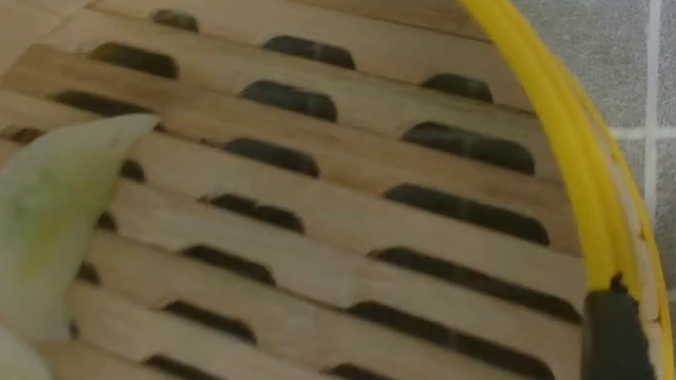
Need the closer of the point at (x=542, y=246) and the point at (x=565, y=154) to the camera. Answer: Closer: the point at (x=565, y=154)
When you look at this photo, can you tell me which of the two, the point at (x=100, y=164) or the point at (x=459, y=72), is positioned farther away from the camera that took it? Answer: The point at (x=100, y=164) is more distant.
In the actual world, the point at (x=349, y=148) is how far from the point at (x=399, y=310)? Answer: They're about 43 mm apart.
